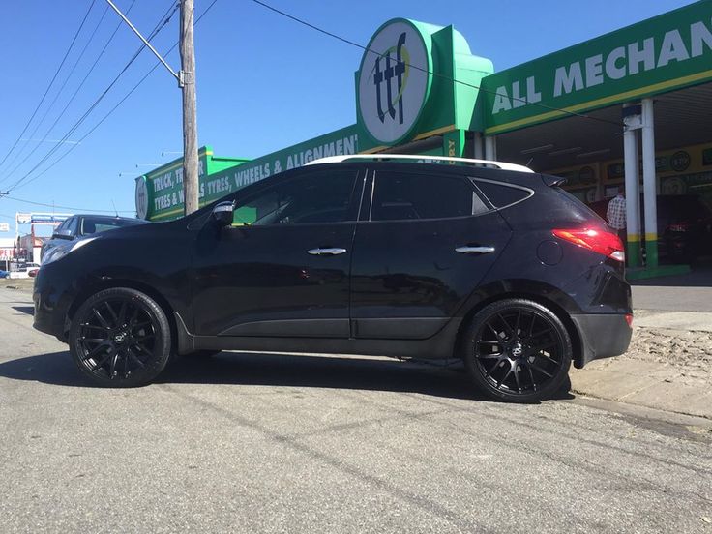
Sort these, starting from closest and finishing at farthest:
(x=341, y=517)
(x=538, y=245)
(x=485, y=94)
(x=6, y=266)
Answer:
(x=341, y=517), (x=538, y=245), (x=485, y=94), (x=6, y=266)

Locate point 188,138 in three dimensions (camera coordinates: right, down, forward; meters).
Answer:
(-3.22, -2.46, 11.77)

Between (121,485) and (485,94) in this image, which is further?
(485,94)

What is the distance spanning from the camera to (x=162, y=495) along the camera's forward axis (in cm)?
314

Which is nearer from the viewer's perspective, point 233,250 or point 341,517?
point 341,517

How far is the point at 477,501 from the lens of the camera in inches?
122

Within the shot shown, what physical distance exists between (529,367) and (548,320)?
402 mm

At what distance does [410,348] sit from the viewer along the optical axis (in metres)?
4.92

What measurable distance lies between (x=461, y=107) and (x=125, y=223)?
8520 mm

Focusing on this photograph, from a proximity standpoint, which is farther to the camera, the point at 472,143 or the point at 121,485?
the point at 472,143

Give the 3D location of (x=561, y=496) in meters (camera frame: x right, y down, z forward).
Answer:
(1.07, 1.19, 3.19)

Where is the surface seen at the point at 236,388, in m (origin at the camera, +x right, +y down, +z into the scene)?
(-1.04, 1.06, 5.36)

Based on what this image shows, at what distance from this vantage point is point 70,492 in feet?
10.4

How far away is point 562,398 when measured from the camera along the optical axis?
5195mm

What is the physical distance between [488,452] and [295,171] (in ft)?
9.15

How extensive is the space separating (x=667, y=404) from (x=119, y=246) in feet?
15.4

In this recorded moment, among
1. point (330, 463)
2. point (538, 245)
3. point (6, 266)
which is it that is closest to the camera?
point (330, 463)

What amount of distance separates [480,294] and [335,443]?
5.54 ft

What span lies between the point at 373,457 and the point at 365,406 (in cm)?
110

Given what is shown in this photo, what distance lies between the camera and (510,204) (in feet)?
16.3

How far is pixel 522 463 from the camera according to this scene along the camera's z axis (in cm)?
363

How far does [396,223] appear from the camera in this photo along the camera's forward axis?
5012mm

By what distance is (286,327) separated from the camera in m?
5.03
